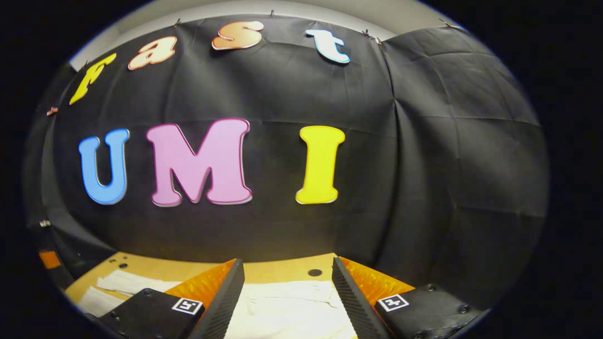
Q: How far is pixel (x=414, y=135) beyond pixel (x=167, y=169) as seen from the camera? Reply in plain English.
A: Measured from the camera, pixel (x=414, y=135) sits behind pixel (x=167, y=169) by 22.8 centimeters.
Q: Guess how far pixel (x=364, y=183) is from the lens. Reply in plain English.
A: From the lens, pixel (x=364, y=183) is about 72.5 centimeters away.
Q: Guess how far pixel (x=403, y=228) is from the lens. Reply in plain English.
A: In camera coordinates, pixel (x=403, y=228) has a depth of 71.5 centimeters.
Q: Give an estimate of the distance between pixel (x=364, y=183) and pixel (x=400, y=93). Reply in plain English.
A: Pixel (x=364, y=183) and pixel (x=400, y=93) are 54.2 centimeters apart.
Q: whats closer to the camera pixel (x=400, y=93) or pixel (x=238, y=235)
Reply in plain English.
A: Depth-wise, of pixel (x=400, y=93) and pixel (x=238, y=235), the nearer is pixel (x=238, y=235).
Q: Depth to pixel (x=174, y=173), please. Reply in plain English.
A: The estimated depth of pixel (x=174, y=173) from the camera is 46.4 centimeters.
